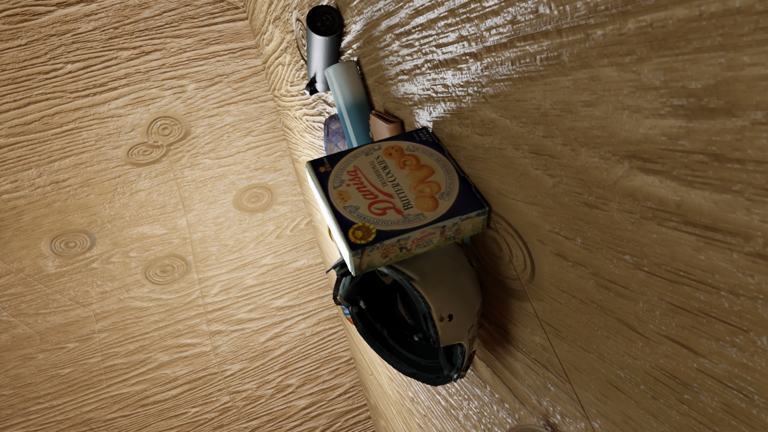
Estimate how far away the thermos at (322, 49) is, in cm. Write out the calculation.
Edges: (325, 4), (323, 92)
Physical size across the view ≈ 18.1 cm
Size in the image = √((325 − 323)² + (92 − 4)²) = 88 px
Focal length ≈ 550 px
Distance from the camera = focal length × physical size ÷ size in the image = 550 × 18.1 ÷ 88 = 113.1 cm
